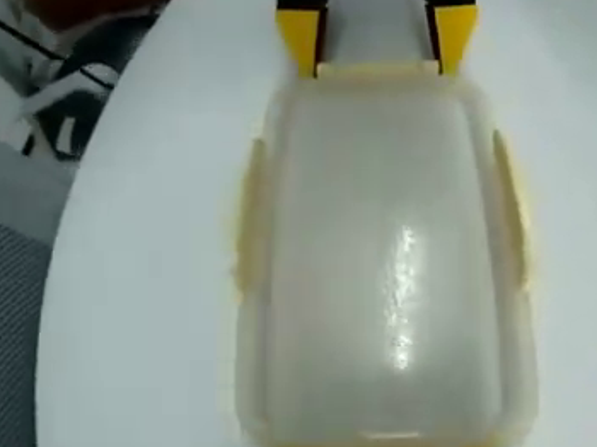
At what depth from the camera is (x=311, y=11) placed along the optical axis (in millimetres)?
153

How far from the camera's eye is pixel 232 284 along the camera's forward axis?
152mm

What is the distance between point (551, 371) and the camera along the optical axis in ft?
0.34

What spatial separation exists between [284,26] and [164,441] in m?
0.20

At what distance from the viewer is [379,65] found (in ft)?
0.62

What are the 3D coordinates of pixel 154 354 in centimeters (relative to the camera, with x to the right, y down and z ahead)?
(-6.8, 5.4, 14.7)

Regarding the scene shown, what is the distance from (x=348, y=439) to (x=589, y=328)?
10.8cm

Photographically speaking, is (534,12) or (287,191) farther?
(534,12)

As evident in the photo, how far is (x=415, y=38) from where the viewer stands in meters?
0.20

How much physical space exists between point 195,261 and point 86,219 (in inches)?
3.70

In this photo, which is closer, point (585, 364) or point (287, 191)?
point (585, 364)

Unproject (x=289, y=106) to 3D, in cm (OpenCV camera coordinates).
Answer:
(-0.7, -6.3, 19.0)

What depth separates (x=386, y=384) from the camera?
0.387 ft

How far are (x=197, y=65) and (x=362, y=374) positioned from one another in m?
0.22

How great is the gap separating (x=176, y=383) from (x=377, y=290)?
0.09 m

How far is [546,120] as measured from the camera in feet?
0.51

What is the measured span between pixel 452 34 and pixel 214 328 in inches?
6.77

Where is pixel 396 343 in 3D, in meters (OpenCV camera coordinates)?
(0.035, 0.044, 0.124)

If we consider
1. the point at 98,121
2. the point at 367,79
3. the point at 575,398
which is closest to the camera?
the point at 575,398

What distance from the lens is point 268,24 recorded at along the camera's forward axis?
0.24 meters

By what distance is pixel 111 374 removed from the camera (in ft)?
0.49

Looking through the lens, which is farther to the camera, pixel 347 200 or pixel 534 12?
pixel 534 12

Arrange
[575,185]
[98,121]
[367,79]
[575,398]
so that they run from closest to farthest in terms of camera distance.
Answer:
[575,398]
[575,185]
[367,79]
[98,121]
